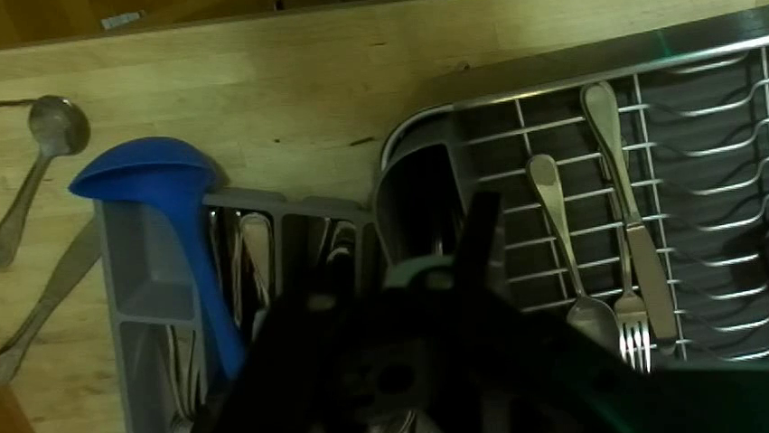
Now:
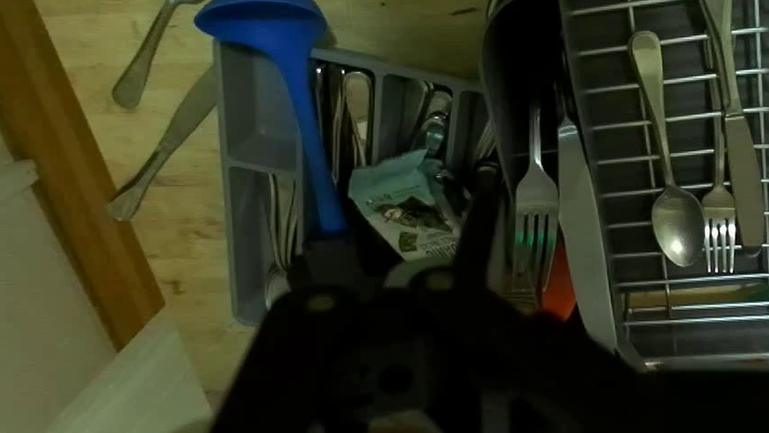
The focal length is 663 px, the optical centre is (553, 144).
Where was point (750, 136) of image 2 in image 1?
[652, 242]
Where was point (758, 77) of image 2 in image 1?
[653, 187]
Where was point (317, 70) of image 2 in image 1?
[211, 213]
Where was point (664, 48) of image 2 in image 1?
[561, 168]
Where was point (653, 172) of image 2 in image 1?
[564, 284]
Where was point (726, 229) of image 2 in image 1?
[639, 332]
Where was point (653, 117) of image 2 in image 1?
[558, 233]
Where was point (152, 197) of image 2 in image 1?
[33, 357]
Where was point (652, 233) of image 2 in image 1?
hidden
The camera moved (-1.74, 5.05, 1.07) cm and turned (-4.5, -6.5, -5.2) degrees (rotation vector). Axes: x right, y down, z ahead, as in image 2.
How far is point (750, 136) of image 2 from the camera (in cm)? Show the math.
Same point in image 1: (652, 242)
Lens distortion: small
Without the rotation = (652, 242) rotated by (4.5, 6.5, 5.2) degrees = (722, 203)
Shift in y = 203 - 136 = 67 px
Pixels from centre = 203 - 144 = 59 px
Depth = (focal length * move down - pixels from centre * move ahead) / shift = (663 * 5.05 - 59 * 1.07) / 67 = (3348.15 - 63.13) / 67 = 3285.02 / 67 = 49.0 cm
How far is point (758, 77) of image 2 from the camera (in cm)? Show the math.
Same point in image 1: (653, 187)
Lens distortion: small
Without the rotation = (653, 187) rotated by (4.5, 6.5, 5.2) degrees = (729, 148)
Shift in y = 148 - 77 = 71 px
Pixels from centre = 148 - 144 = 4 px
Depth = (focal length * move down - pixels from centre * move ahead) / shift = (663 * 5.05 - 4 * 1.07) / 71 = (3348.15 - 4.28) / 71 = 3343.87 / 71 = 47.1 cm
